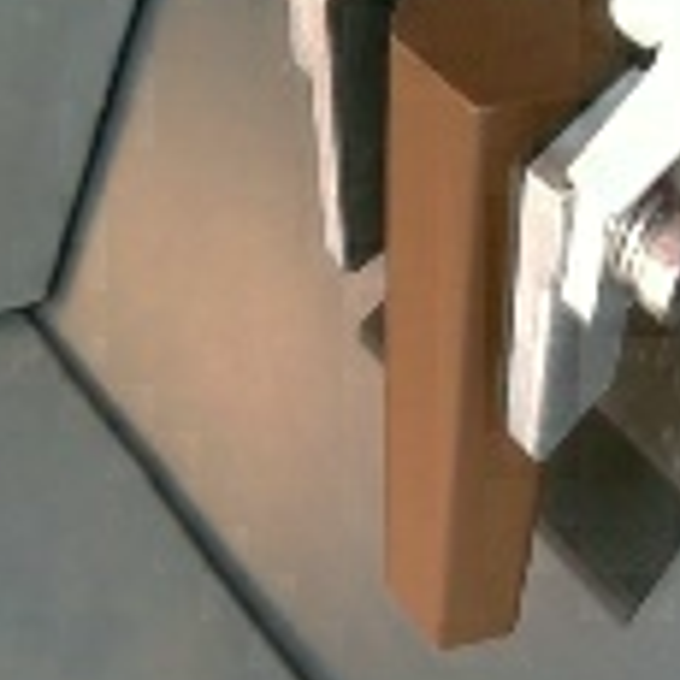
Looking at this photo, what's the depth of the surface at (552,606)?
32.7 cm.
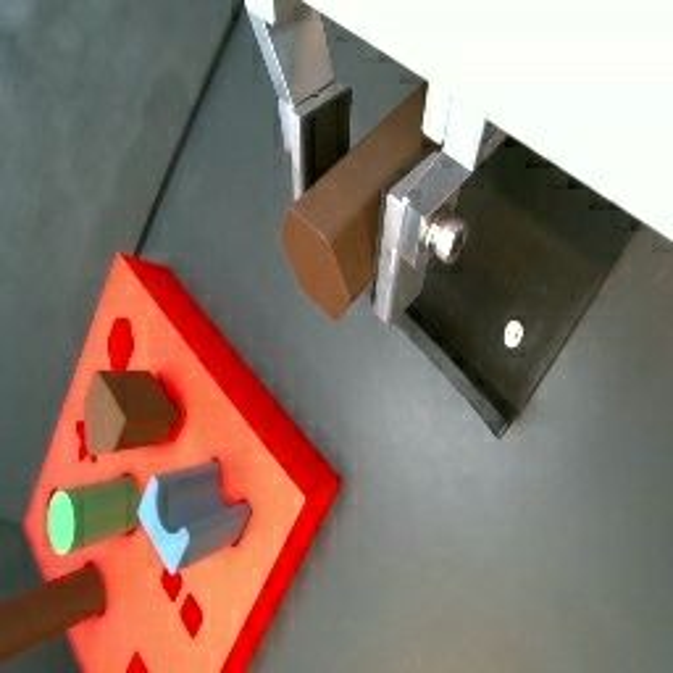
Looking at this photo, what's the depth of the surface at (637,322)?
21.2 cm.
